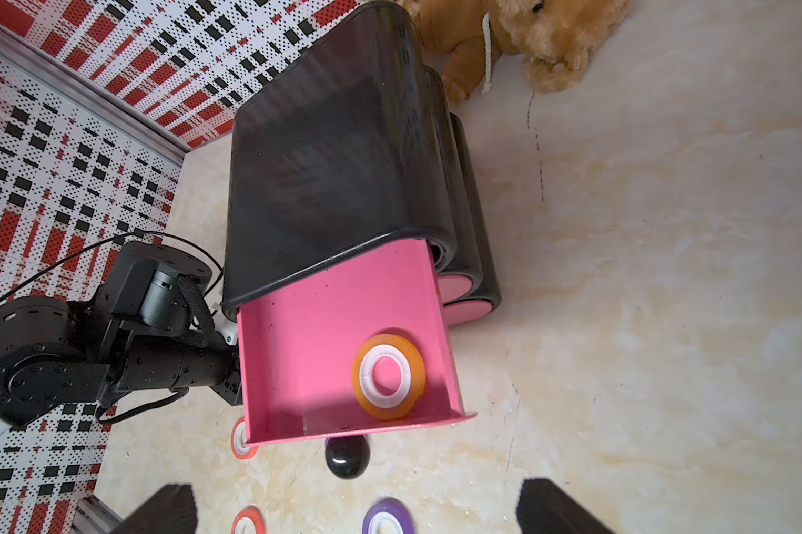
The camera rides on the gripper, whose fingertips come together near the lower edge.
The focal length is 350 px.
Looking at the gripper, is the teddy bear off to its left or its right?
right
Please estimate how far the teddy bear lies ahead of the gripper tips along its pointing axis. (Unit: millimetres) Roughly is fine. Say it as you would aloud.
three hundred thirty-five millimetres
In this wrist-cam shot, should you move up or down to point straight at the teddy bear?
up
